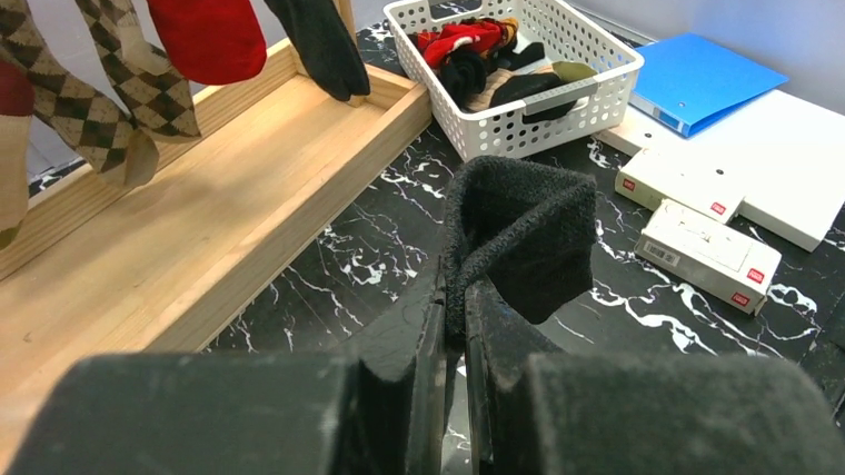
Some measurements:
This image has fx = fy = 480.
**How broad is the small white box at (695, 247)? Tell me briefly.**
The small white box at (695, 247) is roughly 62 millimeters across.

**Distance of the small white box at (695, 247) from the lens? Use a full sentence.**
Seen from the camera, the small white box at (695, 247) lies at a depth of 428 millimeters.

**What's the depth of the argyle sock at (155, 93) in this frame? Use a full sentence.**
The argyle sock at (155, 93) has a depth from the camera of 426 millimeters.

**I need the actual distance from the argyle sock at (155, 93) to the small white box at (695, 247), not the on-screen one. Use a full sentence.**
The distance separating the argyle sock at (155, 93) and the small white box at (695, 247) is roughly 503 millimeters.

